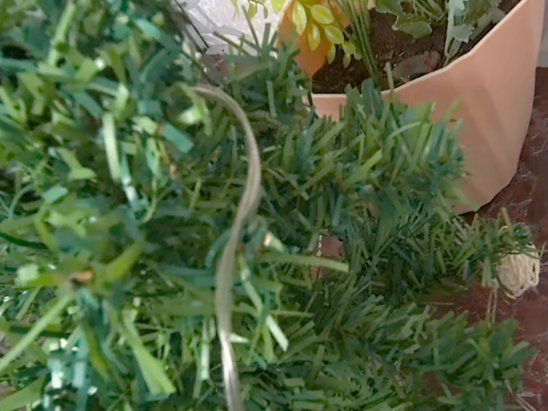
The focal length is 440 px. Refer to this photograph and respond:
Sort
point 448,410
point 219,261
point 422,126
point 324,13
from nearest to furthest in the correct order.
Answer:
point 219,261
point 422,126
point 448,410
point 324,13

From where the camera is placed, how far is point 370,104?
16.9 cm

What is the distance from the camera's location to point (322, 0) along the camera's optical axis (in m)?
0.377

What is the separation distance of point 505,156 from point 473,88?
0.352 feet

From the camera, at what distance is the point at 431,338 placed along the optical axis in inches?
7.06

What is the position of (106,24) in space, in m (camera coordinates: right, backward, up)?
(-0.033, -0.096, 0.033)

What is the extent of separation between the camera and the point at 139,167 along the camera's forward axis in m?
0.091

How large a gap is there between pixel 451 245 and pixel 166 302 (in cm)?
16.9

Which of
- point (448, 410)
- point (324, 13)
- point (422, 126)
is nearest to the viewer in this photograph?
point (422, 126)

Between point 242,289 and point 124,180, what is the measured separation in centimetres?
3.1

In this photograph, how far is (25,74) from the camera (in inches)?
3.76

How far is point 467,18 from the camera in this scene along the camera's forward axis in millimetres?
331

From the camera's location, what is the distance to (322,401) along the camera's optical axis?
124mm

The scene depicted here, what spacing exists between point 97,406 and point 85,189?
4.7 centimetres

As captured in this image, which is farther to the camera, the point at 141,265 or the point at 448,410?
the point at 448,410

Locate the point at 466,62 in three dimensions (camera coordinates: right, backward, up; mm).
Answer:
(116, -268, 79)

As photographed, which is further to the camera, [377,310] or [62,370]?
[377,310]

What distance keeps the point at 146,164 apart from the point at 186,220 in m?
0.012

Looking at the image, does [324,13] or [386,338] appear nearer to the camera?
[386,338]

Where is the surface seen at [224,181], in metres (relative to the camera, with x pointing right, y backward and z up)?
(-0.010, -0.098, 0.004)

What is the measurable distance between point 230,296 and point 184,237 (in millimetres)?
16

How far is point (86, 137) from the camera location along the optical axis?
0.096 meters

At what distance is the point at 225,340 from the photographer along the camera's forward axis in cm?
8.2
